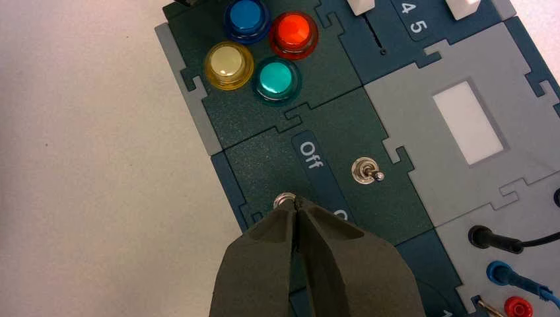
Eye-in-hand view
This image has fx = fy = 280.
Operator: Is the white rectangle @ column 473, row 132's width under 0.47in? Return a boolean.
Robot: False
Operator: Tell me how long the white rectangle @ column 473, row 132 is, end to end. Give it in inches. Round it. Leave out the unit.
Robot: 2
